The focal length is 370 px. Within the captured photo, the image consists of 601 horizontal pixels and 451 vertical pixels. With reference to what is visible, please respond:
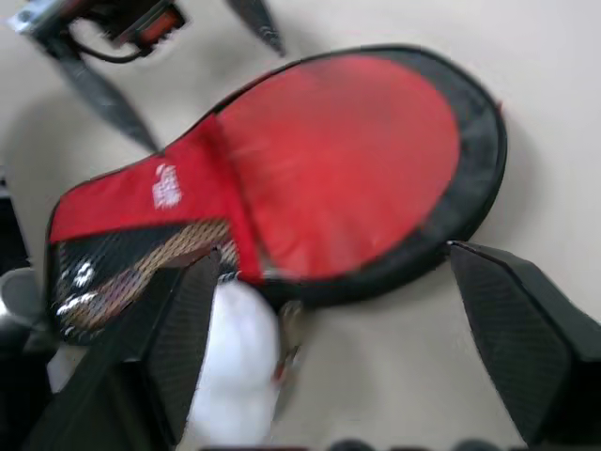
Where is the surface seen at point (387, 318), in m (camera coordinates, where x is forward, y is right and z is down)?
(0.185, 0.046, 0.047)

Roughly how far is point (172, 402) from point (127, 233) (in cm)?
16.5

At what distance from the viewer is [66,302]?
0.203 metres

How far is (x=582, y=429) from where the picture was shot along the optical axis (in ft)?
0.203

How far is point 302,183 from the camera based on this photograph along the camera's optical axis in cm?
20.9

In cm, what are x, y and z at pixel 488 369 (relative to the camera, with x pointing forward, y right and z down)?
(8.2, 4.3, 3.3)

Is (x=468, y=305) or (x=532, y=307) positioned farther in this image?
(x=468, y=305)

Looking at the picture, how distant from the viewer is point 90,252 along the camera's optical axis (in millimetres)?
211

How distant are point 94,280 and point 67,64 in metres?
0.111

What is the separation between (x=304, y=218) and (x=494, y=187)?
95mm

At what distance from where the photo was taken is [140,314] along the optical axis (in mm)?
66

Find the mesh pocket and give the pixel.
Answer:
[132, 268]

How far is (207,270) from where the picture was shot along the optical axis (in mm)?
91

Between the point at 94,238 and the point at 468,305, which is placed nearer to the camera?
the point at 468,305

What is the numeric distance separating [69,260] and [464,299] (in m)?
0.210

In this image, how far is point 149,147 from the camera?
0.176 m

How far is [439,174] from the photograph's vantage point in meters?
0.191

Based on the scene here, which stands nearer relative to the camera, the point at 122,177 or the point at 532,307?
the point at 532,307
